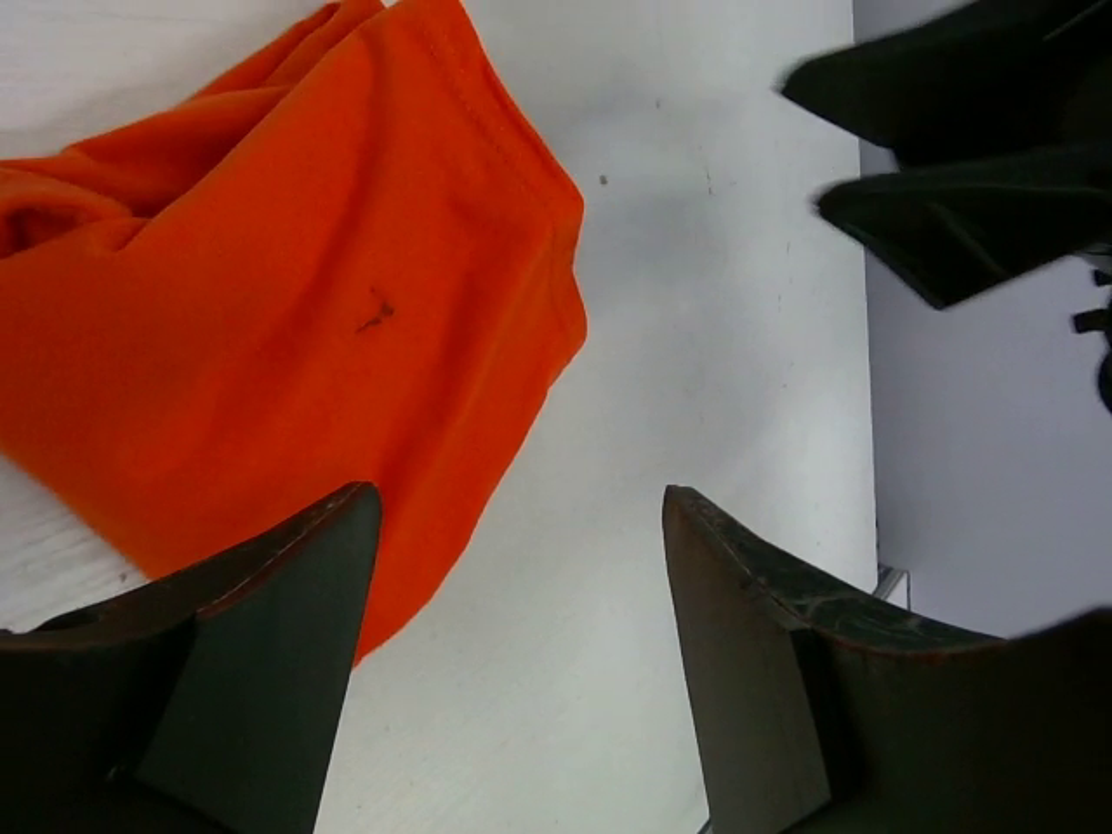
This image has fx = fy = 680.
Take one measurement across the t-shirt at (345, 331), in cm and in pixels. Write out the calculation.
Real span: about 21.0 cm
Endpoints: (39, 479), (581, 218)
Apparent span = sqrt((581 - 39)^2 + (479 - 218)^2) = 602 px
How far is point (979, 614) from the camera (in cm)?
79.6
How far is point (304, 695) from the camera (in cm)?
10.6
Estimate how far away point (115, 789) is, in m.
0.07
